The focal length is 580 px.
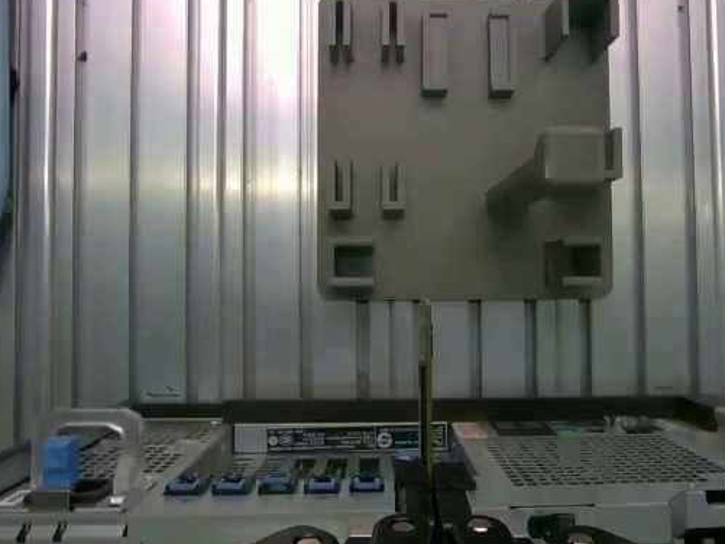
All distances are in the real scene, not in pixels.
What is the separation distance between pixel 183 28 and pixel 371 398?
0.968ft

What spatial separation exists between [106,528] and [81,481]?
0.03 meters

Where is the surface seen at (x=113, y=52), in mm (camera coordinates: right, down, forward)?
(-177, -156, 413)

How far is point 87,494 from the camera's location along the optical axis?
9.77 inches

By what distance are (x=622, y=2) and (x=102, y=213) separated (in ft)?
1.33

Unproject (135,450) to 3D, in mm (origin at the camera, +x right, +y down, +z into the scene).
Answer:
(-105, 83, 270)

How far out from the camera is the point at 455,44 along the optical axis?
401mm

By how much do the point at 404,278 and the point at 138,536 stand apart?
0.23 metres

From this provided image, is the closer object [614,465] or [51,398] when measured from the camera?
[614,465]

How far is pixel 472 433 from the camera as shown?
355mm

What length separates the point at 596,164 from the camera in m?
0.26

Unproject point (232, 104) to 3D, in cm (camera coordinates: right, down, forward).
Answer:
(-9.2, -11.9, 41.0)

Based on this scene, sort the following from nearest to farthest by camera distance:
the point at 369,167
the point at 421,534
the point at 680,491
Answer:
the point at 421,534, the point at 680,491, the point at 369,167

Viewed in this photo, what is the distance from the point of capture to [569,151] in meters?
0.26

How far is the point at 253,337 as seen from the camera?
1.332 feet

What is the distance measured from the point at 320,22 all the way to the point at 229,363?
244mm

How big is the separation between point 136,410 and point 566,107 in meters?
0.37

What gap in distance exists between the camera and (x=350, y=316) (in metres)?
0.41

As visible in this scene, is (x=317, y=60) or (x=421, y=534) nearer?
(x=421, y=534)

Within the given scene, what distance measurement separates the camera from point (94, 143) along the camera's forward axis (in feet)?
1.35

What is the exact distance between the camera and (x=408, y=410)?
0.39m

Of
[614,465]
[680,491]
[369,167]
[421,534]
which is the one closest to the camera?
[421,534]

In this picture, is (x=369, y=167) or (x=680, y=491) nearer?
(x=680, y=491)
